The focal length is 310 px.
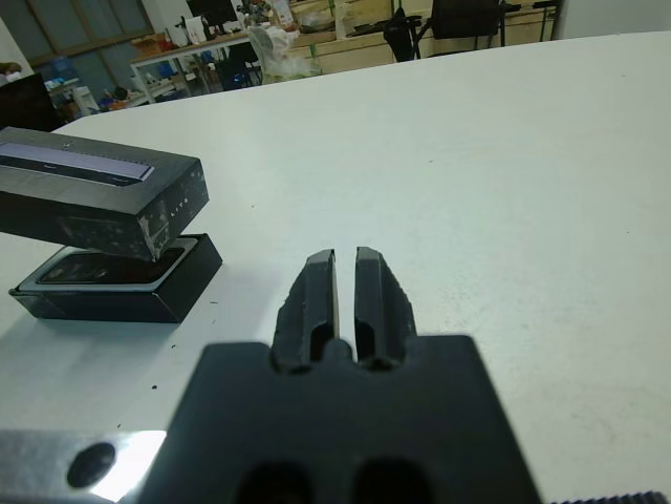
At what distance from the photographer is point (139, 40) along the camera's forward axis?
9.201 feet

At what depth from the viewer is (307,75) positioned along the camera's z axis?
216.2 centimetres

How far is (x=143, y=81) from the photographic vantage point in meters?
3.133

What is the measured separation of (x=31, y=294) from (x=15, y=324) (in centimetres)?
3.8

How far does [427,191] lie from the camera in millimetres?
214

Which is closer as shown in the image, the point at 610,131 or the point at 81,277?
the point at 81,277

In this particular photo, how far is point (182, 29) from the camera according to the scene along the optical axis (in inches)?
115.05

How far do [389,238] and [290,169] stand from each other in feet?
0.481

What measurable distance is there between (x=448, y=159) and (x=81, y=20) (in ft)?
16.397

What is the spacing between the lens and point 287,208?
0.758 feet

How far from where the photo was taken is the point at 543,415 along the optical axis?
99 mm

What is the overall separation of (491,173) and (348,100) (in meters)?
0.281

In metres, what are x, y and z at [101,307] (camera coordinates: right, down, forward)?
(-0.127, 0.020, 0.160)

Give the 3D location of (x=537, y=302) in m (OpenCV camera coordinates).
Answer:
(0.081, 0.014, 0.131)

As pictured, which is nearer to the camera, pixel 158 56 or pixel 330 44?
pixel 330 44

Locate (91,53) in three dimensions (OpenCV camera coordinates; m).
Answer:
(-2.889, -2.448, 3.410)

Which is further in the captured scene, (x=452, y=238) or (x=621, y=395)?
(x=452, y=238)

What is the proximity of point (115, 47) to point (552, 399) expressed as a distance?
5.204m

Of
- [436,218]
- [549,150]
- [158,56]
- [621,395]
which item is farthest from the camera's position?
[158,56]

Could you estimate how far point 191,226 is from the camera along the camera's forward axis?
23.7cm

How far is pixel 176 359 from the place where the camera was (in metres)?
0.142

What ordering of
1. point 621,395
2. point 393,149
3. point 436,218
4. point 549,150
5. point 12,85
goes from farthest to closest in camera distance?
point 12,85 > point 393,149 > point 549,150 > point 436,218 > point 621,395

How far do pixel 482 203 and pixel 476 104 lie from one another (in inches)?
7.54
